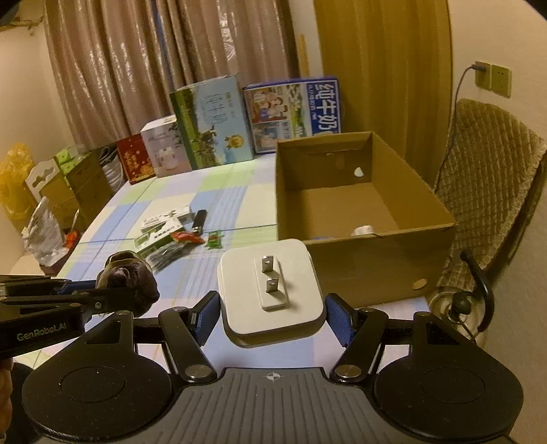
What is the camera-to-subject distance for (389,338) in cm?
8.1

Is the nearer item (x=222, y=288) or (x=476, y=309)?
(x=222, y=288)

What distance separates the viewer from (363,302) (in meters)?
0.325

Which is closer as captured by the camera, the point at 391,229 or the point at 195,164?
the point at 391,229

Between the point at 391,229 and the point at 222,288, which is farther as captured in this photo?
the point at 391,229

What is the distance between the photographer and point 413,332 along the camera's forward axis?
0.233 feet

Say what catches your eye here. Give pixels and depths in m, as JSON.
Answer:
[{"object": "open cardboard box", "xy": [362, 260], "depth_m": 0.274}, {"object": "white plug adapter", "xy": [270, 290], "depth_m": 0.127}]

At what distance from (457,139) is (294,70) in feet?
3.577

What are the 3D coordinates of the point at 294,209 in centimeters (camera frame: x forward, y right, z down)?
(53.5, 4.9, -5.7)

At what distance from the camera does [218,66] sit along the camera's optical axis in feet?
4.362

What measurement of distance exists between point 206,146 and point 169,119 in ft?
0.520

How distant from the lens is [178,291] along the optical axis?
412mm

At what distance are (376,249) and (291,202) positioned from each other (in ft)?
1.036

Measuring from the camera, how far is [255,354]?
30.8 centimetres

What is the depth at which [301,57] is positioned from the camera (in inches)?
38.52

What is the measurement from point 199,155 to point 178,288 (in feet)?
1.608

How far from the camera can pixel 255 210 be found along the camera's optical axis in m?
0.564

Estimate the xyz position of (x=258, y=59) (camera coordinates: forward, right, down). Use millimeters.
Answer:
(1321, -83, -1098)
